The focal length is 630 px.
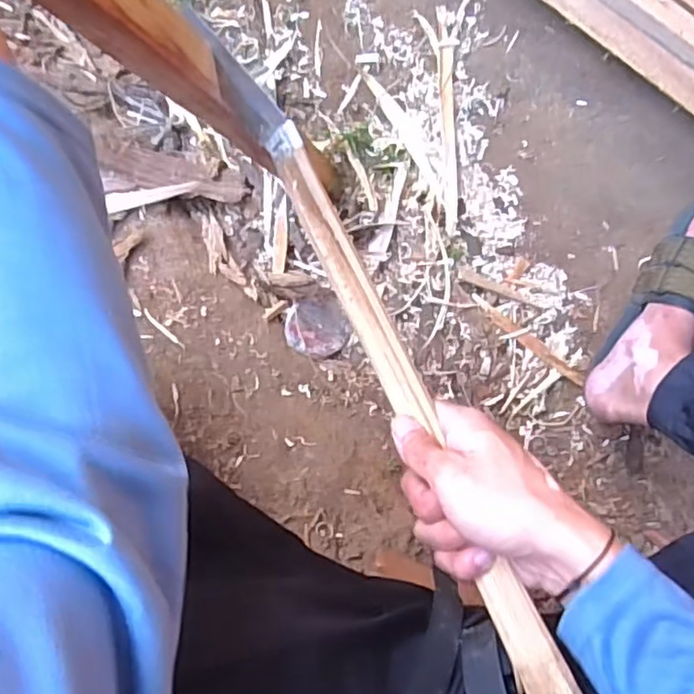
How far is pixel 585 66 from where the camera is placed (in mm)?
636

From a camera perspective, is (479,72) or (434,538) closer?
(434,538)

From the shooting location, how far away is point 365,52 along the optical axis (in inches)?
29.09

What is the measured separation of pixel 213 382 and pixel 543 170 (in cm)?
43.7

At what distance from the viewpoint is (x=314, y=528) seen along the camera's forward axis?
68.3cm

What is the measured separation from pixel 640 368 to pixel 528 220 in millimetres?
221

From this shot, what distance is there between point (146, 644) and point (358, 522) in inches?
18.59

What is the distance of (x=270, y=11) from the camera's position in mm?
780

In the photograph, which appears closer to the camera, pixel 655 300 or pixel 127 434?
pixel 127 434

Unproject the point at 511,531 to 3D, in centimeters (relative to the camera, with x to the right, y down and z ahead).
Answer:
(8.8, 9.8, 33.6)

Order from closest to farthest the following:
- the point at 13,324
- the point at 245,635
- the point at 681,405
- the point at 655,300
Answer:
the point at 13,324, the point at 245,635, the point at 681,405, the point at 655,300

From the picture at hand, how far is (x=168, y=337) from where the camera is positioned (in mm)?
716

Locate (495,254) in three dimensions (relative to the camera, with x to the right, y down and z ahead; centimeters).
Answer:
(17.6, -11.0, 73.2)

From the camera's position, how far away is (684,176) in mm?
627

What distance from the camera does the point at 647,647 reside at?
31.2 cm

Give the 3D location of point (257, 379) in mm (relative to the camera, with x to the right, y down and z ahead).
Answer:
(-99, 35, 714)

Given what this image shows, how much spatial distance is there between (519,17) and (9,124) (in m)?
0.570

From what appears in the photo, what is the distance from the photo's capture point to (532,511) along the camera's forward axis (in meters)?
0.334

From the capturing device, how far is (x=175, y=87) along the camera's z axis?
489mm

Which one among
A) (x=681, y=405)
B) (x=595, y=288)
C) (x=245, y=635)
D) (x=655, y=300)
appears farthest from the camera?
(x=595, y=288)

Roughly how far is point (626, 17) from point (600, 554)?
461 mm

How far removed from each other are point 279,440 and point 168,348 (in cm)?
16.0

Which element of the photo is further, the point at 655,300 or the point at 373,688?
the point at 655,300
